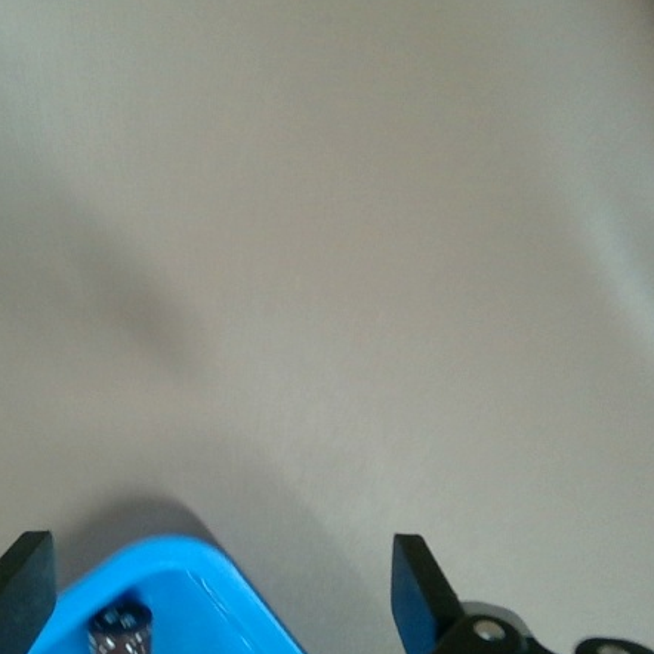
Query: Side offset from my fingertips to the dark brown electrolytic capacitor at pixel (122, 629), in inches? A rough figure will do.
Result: 2 in to the left
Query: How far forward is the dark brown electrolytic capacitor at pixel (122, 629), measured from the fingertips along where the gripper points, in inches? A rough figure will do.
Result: 3 in
